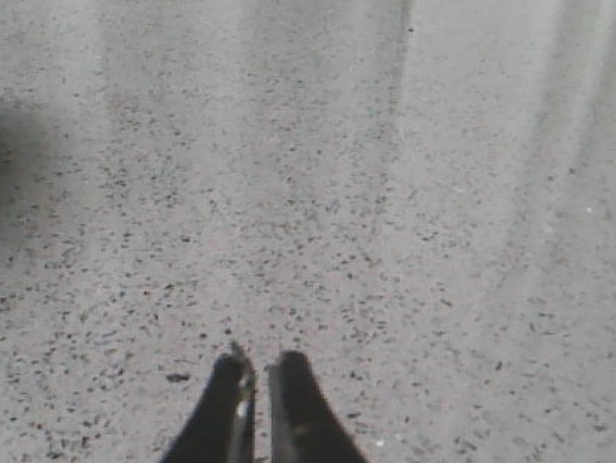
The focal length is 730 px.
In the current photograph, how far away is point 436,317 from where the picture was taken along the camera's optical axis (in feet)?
0.74

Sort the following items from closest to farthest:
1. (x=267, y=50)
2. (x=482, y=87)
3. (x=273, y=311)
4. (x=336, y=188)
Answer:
(x=273, y=311) < (x=336, y=188) < (x=482, y=87) < (x=267, y=50)

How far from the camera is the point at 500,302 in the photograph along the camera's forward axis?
23.4 centimetres

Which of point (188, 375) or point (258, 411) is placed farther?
point (188, 375)

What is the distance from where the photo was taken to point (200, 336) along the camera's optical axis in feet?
0.69

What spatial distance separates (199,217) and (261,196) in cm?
2.8

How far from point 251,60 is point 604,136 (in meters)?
0.18

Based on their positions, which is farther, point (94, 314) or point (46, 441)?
point (94, 314)

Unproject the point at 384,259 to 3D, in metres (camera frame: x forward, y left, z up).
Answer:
(0.249, -0.025, -0.009)

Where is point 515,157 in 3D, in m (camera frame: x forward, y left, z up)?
(0.317, -0.088, 0.031)

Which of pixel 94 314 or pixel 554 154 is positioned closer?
pixel 94 314

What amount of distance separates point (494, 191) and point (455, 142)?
0.04m

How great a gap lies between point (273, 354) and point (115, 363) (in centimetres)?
4.4

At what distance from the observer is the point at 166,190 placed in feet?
0.91

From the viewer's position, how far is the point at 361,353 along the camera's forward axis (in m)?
0.21

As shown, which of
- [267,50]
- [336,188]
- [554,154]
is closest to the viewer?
[336,188]

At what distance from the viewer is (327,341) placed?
0.21m

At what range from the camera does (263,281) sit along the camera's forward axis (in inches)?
9.22

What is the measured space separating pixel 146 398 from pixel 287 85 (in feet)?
0.72

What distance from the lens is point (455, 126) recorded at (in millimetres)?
342

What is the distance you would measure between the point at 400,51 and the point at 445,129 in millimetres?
101

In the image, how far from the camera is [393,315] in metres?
0.23

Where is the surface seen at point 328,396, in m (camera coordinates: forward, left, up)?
(0.195, -0.005, -0.043)
